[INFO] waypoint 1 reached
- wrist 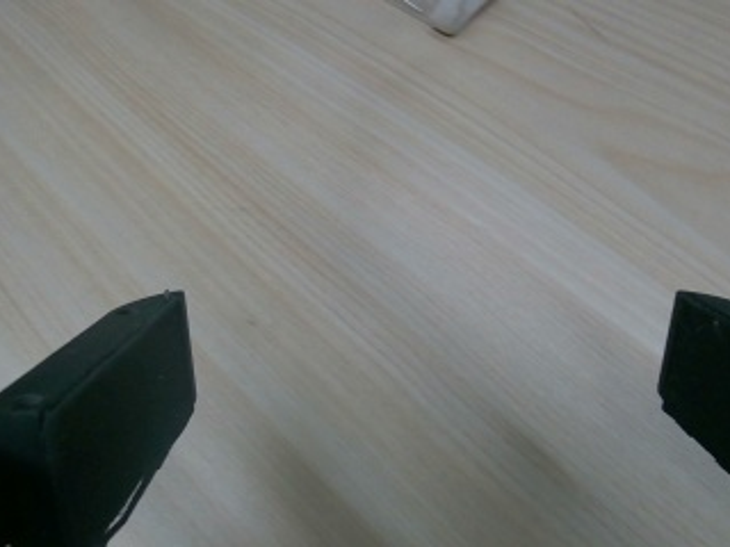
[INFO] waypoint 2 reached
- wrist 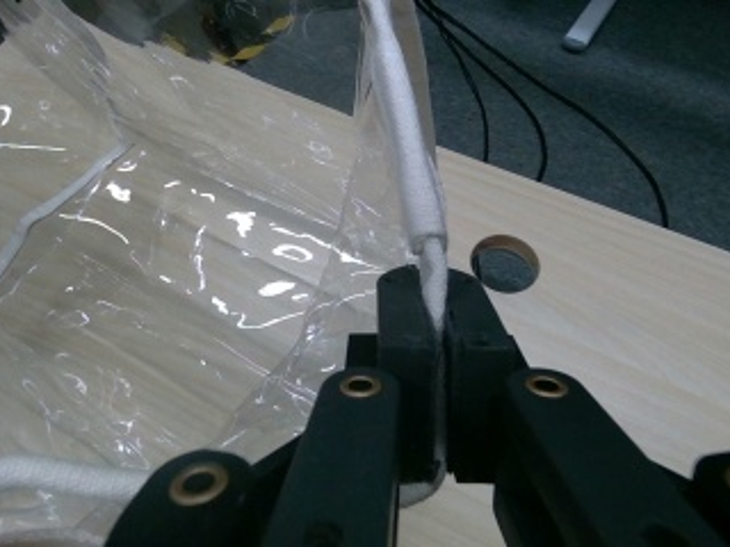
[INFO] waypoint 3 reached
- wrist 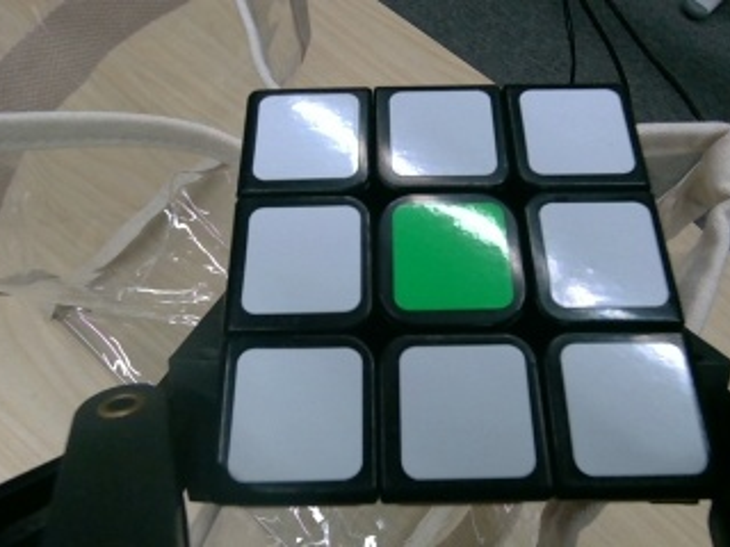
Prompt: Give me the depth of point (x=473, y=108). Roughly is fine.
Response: 8 centimetres

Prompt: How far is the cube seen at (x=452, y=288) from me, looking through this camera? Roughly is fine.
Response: 7 centimetres

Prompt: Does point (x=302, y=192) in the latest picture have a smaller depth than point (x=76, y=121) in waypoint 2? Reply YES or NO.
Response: YES

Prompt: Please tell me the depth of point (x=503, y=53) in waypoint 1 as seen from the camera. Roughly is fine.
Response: 19 centimetres

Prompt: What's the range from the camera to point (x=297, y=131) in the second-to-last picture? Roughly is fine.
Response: 44 centimetres

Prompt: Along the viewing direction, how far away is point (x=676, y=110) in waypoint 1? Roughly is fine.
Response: 17 centimetres

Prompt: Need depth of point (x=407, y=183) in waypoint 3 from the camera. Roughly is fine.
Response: 8 centimetres

